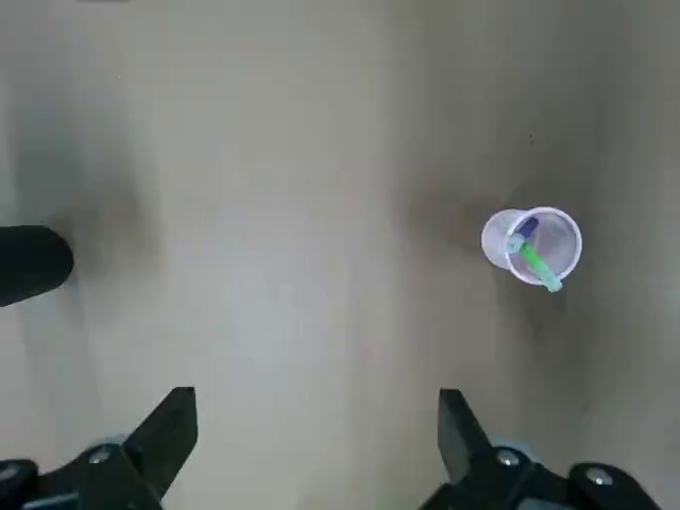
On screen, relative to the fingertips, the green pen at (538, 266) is higher.
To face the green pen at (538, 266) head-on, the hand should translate 23.1 centimetres to the right and 0.3 centimetres up.
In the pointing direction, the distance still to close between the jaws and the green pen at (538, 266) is 32.9 centimetres.
